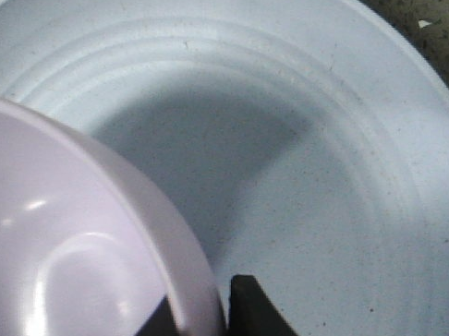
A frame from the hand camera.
the small lavender plastic bowl at <41, 264> L-R distance from jaws (cm): left by 6
the small lavender plastic bowl at <41, 264> camera distance (cm): 17
Up/down (gripper camera) from the gripper axis to the round pale blue plate at <364, 173>: up
